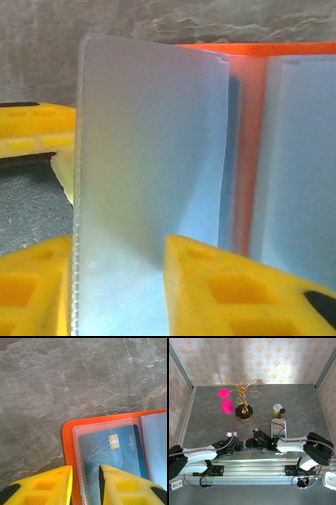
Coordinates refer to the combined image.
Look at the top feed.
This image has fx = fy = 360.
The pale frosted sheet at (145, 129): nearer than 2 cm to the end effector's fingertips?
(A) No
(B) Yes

(A)

